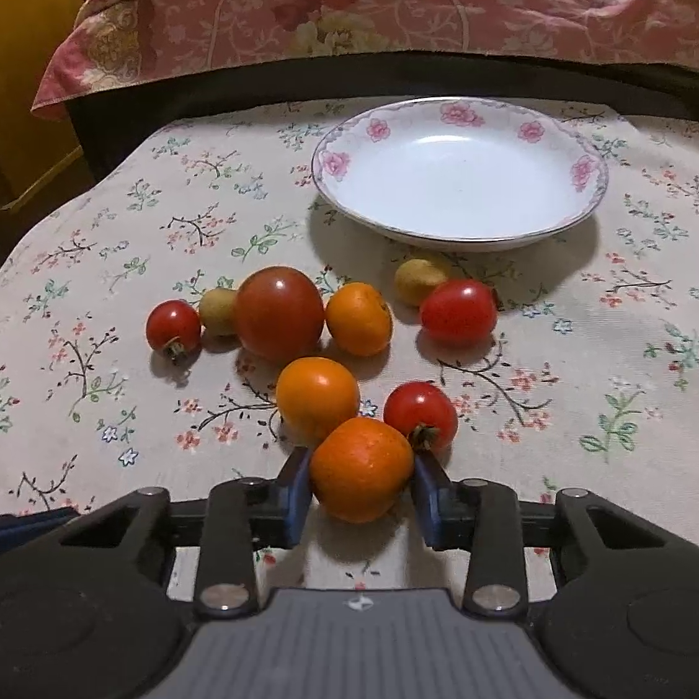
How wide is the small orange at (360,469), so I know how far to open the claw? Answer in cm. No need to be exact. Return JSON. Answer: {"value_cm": 3}
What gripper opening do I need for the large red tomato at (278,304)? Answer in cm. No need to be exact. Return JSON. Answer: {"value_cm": 4}
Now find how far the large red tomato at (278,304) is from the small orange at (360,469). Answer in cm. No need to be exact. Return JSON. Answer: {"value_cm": 9}
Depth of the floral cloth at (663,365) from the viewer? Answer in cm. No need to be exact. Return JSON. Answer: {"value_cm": 18}
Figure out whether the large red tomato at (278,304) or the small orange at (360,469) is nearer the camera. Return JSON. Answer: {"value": "small orange"}
